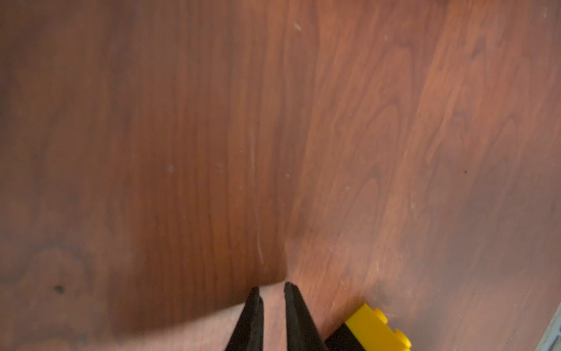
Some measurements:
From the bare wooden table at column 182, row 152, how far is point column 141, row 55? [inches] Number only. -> 1.2
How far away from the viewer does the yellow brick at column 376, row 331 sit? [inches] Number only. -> 4.8
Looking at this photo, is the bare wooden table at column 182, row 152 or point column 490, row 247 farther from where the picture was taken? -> point column 490, row 247
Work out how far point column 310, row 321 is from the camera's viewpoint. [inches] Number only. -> 2.7
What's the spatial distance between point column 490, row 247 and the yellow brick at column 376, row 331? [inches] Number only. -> 6.5
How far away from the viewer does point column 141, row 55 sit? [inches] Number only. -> 2.4
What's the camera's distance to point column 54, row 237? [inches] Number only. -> 2.5
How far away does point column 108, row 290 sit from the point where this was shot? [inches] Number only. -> 2.9
